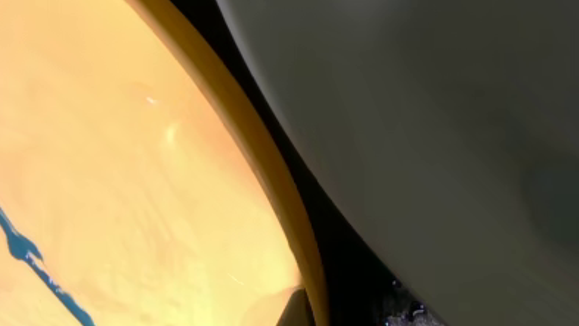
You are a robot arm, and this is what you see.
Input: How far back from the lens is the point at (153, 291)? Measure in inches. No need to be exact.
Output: 5 inches.
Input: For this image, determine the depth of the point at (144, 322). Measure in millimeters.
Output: 123 millimeters.
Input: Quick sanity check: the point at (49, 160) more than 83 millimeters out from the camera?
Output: Yes.
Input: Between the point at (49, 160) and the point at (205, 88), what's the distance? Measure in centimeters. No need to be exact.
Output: 5 centimeters.
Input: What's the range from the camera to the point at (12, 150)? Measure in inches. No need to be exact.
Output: 5 inches.
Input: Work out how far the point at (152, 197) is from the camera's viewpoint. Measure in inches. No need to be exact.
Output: 4 inches.
